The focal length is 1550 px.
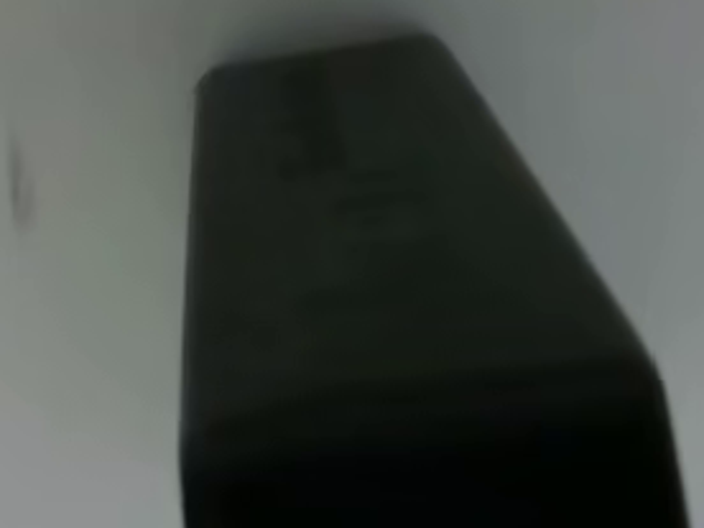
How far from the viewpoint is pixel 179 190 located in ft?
0.734

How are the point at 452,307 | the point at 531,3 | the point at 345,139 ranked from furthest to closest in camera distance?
the point at 531,3 > the point at 345,139 > the point at 452,307

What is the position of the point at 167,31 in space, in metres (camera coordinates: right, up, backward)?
(-0.026, 0.032, -0.215)

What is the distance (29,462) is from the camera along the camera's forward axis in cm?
23.9

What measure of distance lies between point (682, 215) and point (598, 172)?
1.5cm

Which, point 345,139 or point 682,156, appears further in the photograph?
point 682,156

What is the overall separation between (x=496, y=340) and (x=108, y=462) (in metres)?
0.136

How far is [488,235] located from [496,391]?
0.028 meters

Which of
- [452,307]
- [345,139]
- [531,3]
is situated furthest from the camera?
[531,3]

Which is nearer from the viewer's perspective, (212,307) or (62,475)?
(212,307)

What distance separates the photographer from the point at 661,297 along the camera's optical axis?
23.5cm

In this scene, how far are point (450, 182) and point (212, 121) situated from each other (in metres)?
0.050

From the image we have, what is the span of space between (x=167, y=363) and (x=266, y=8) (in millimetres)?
56

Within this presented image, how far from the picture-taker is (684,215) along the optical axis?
0.231m

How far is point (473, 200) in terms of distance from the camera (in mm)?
144

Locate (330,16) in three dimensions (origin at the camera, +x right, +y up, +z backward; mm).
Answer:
(-3, 35, -216)

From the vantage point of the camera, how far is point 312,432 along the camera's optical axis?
0.109 m

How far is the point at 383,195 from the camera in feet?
0.488

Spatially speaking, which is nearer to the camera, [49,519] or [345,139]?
[345,139]

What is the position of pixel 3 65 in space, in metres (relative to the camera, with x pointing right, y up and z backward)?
(-0.048, 0.028, -0.216)

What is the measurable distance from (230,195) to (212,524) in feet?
0.176

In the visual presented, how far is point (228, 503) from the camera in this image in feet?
0.358

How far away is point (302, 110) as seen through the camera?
183mm
